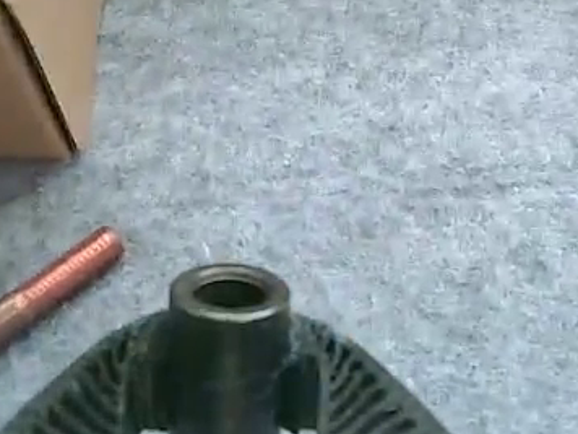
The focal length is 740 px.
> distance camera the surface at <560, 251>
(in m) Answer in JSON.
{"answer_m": 0.186}
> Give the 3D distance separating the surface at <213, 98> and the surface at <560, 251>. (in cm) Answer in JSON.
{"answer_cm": 10.2}
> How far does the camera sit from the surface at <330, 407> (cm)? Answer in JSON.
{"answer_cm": 10.3}
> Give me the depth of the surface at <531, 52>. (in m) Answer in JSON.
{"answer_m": 0.215}
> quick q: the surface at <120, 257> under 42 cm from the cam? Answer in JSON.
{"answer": true}
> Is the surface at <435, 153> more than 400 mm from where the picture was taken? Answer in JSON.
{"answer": false}
